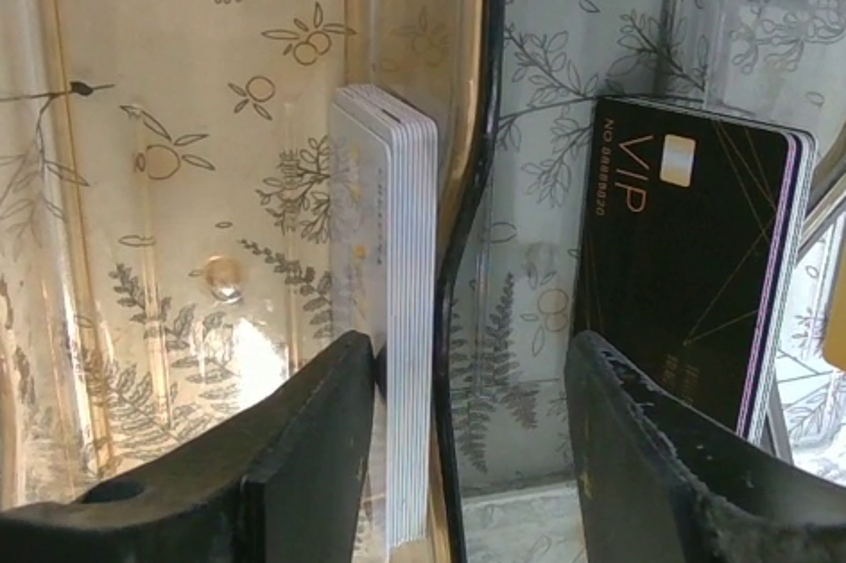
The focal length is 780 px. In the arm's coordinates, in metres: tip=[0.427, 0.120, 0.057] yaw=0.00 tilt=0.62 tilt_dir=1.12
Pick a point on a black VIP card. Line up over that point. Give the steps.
Black VIP card: at (696, 173)
Spot straight below the gripper: (409, 261)
Error right in the picture ≈ 0.056 m
Error up in the picture ≈ 0.027 m
Picture right, in the arm's axes = (cos(yaw), sin(yaw)) = (cos(0.00), sin(0.00)) = (1.000, 0.000)
Picture up, in the arm's axes = (-sin(yaw), cos(yaw)) = (0.000, 1.000)
Move = error right · picture right + error up · picture up = 0.056 · (1.000, 0.000) + 0.027 · (0.000, 1.000) = (0.056, 0.027) m
New position = tip + move = (0.427, 0.120) + (0.056, 0.027) = (0.483, 0.147) m
Length of the move = √(0.056² + 0.027²) = 0.062 m
Lined up before the move (within 0.02 m)? 0.062 ≥ 0.02, so no
